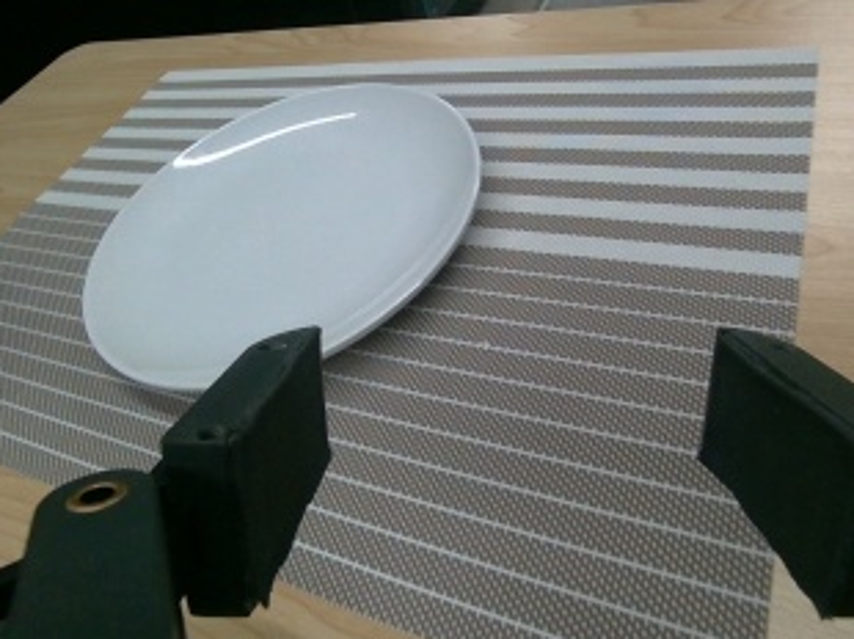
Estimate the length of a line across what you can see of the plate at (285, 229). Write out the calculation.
Physical size ≈ 19.3 cm
Edges: (89, 334), (476, 141)
Size in the image = √((476 − 89)² + (334 − 141)²) = 432 px
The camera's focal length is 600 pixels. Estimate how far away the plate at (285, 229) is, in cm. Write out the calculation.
Distance = focal length × physical size ÷ size in the image = 600 × 19.3 ÷ 432 = 26.8 cm
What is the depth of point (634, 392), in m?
0.203
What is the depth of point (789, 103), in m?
0.264
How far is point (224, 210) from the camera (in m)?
0.319
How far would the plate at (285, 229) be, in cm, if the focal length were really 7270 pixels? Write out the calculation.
Distance = focal length × physical size ÷ size in the image = 7270 × 19.3 ÷ 432 = 324.8 cm
